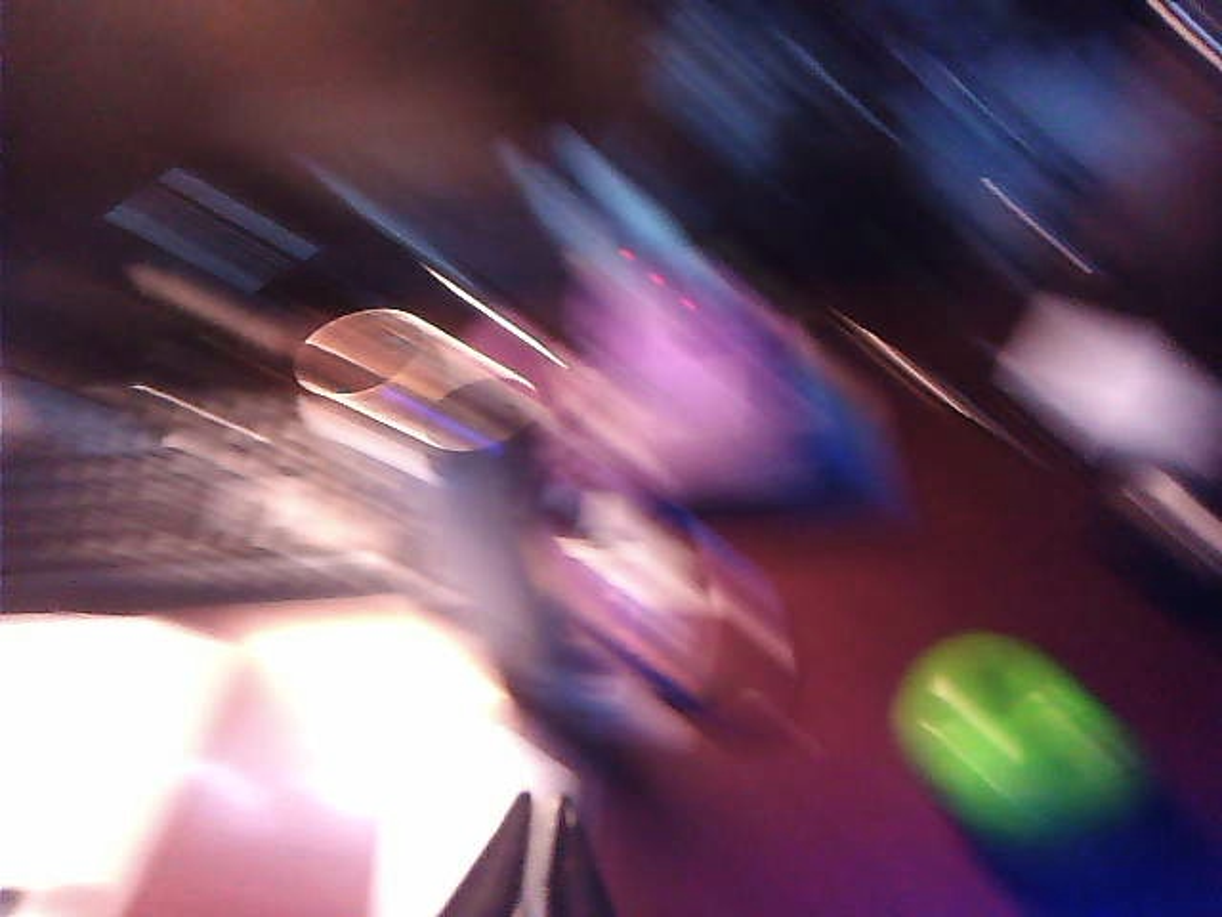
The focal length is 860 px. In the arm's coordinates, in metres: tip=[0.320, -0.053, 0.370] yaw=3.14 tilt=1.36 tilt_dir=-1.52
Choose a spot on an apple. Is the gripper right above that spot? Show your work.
Apple: pixel (1016, 734)
Spot straight below the gripper: below the picture
Error right in the picture ≈ 0.118 m
Error up in the picture ≈ 0.147 m
Picture right, in the arm's axes = (cos(yaw), sin(yaw)) = (cos(3.14), sin(3.14)) = (-1.000, 0.002)
Picture up, in the arm's axes = (-sin(yaw), cos(yaw)) = (-0.002, -1.000)
Move = error right × picture right + error up × picture up = 0.118 × (-1.000, 0.002) + 0.147 × (-0.002, -1.000) = (-0.118, -0.147) m
Target = tip + move = (0.320, -0.053) + (-0.118, -0.147) = (0.202, -0.200) m
Distance to move = √((-0.118)² + (-0.147)²) = 0.189 m
Lined up (within 0.02 m)? 0.189 ≥ 0.02, so no
